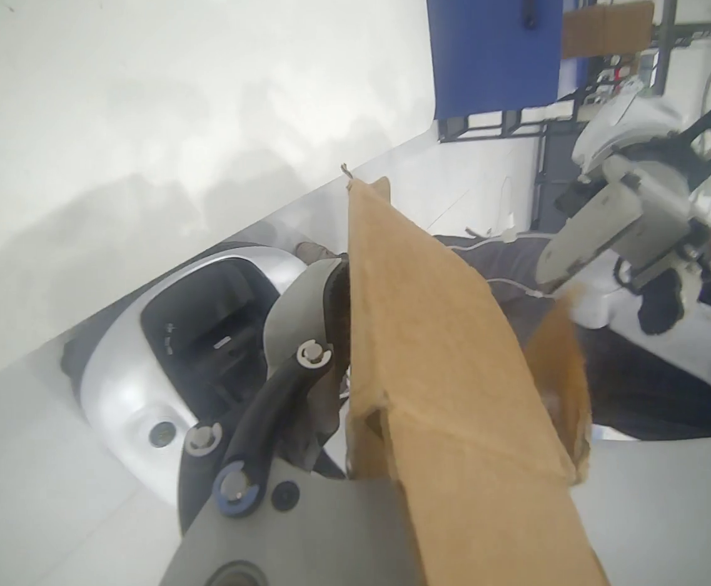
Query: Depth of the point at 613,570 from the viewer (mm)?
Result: It's roughly 194 millimetres from the lens.
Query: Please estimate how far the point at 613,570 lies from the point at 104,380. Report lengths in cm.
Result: approx 68.3 centimetres
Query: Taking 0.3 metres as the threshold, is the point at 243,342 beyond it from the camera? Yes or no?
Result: Yes.
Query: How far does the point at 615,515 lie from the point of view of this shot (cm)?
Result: Estimated at 22.5 centimetres.
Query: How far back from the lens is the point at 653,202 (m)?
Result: 0.163 metres, roughly.
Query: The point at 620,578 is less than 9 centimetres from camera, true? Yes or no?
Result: No.
